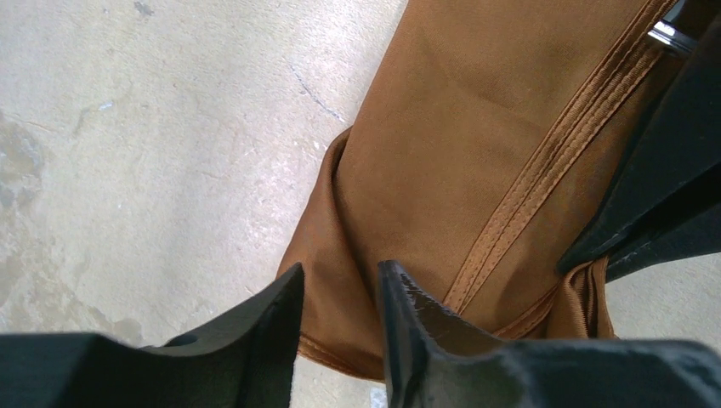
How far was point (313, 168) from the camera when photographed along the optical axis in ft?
0.581

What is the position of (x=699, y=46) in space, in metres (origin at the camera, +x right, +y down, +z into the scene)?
(0.066, -0.032, 0.072)

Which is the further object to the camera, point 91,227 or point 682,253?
point 91,227

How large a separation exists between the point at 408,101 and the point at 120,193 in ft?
0.532

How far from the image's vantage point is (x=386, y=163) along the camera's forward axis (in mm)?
159

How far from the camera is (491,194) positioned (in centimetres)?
15.2

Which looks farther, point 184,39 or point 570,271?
point 184,39

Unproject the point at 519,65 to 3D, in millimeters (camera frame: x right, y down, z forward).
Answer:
(60, -56, 142)

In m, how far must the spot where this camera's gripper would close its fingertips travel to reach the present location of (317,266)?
0.017

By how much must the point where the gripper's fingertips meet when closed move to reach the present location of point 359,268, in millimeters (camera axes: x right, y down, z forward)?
(5, 2, 16)

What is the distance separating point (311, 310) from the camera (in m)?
0.161

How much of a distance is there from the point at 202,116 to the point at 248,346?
0.468 ft

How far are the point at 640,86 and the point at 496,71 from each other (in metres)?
0.051

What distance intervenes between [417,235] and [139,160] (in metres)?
0.151

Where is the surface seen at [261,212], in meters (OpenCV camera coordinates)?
(-0.053, 0.002, 0.185)

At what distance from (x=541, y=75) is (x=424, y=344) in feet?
0.396

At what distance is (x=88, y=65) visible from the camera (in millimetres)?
187

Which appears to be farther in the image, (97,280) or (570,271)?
(97,280)

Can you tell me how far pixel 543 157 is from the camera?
14.5 centimetres

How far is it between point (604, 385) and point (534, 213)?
0.125m

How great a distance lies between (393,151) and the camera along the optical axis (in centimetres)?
15.8

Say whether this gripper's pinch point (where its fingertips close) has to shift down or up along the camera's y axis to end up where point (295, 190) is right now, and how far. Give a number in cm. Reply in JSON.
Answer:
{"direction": "up", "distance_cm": 3.3}

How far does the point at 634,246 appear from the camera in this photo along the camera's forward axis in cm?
11.8

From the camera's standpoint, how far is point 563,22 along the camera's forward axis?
0.449 feet

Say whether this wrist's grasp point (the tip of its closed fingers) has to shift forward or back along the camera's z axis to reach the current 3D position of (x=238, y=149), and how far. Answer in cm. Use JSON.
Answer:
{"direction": "forward", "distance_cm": 3.3}

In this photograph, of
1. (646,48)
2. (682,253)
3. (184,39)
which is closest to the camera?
(682,253)

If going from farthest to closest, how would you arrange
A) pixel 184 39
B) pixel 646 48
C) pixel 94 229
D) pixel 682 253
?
pixel 94 229 > pixel 184 39 > pixel 646 48 > pixel 682 253
